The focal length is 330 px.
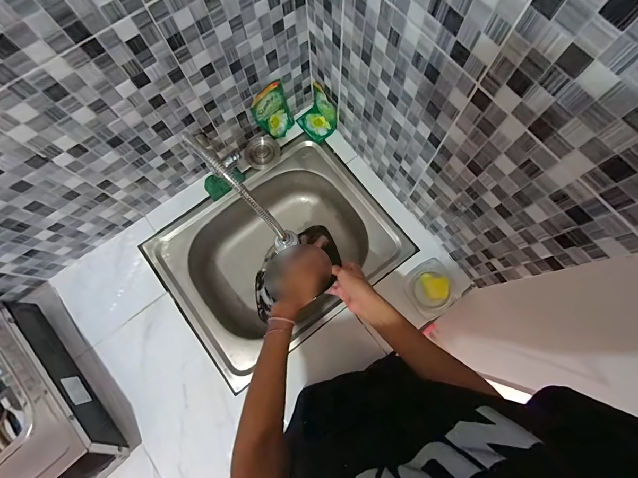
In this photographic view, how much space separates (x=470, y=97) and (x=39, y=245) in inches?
30.95

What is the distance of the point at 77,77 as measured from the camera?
1.428 ft

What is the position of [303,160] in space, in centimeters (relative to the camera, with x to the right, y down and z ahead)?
(-3.7, -19.3, 79.9)

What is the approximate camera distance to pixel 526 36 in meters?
0.303

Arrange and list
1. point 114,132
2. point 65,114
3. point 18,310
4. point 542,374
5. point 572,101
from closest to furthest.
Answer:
1. point 572,101
2. point 65,114
3. point 114,132
4. point 18,310
5. point 542,374

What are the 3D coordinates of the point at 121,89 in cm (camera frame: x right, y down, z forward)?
(-29.4, -22.4, 48.6)

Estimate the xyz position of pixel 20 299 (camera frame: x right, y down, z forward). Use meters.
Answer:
(-0.631, 0.129, 0.690)

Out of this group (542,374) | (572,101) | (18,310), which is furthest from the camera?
(542,374)

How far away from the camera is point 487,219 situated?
52.8cm

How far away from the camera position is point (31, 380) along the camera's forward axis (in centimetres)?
58.1

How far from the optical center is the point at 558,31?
0.277 meters

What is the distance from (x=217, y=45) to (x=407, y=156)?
377 millimetres

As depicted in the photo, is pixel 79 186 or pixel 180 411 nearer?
pixel 79 186

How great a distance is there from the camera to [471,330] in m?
0.934

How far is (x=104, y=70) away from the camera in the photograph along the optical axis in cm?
44.8

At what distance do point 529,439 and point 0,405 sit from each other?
829 millimetres

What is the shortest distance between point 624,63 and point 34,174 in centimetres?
72.7

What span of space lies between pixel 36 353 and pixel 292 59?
2.433 feet

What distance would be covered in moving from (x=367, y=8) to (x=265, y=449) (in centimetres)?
58.3

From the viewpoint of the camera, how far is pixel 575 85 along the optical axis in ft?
0.959

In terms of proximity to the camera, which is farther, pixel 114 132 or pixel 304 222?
pixel 304 222

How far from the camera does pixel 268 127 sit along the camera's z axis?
757 mm
